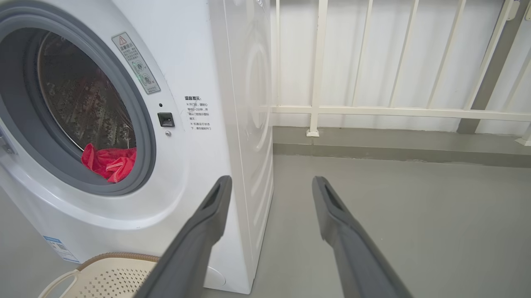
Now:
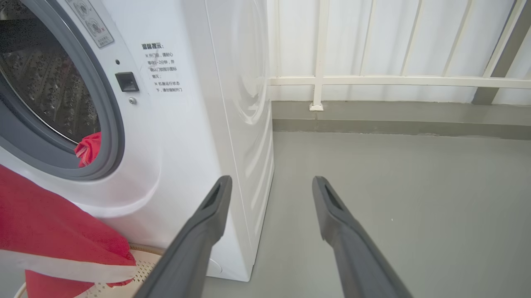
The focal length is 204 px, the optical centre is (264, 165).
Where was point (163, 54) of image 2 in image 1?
[200, 104]
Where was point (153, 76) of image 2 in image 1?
[190, 118]
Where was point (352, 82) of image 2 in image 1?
[345, 111]
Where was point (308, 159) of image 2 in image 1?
[305, 181]
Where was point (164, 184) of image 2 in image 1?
[185, 200]
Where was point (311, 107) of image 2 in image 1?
[308, 133]
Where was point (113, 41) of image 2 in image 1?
[159, 90]
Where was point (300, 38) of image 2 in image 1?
[298, 72]
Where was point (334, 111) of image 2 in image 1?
[329, 137]
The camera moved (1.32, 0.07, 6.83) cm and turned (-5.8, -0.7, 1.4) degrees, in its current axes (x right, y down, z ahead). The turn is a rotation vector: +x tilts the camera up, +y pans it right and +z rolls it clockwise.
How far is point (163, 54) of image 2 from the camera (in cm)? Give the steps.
Match in image 1: (200, 104)
Lens distortion: small
Corrected for the turn = (200, 104) rotated by (5.8, 0.7, -1.4) degrees = (199, 83)
Shift in x = 199 - 163 = 36 px
Pixels from centre = 199 - 264 = -65 px
Depth = (focal length * move right - pixels from centre * move ahead) / shift = (204 * 1.32 - (-65) * 6.83) / 36 = (269.28 - (-443.95)) / 36 = 713.23 / 36 = 19.8 cm
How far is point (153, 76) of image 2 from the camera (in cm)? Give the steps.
Match in image 1: (190, 118)
Lens distortion: small
Corrected for the turn = (190, 118) rotated by (5.8, 0.7, -1.4) degrees = (189, 98)
Shift in x = 189 - 153 = 36 px
Pixels from centre = 189 - 264 = -75 px
Depth = (focal length * move right - pixels from centre * move ahead) / shift = (204 * 1.32 - (-75) * 6.83) / 36 = (269.28 - (-512.25)) / 36 = 781.53 / 36 = 21.7 cm
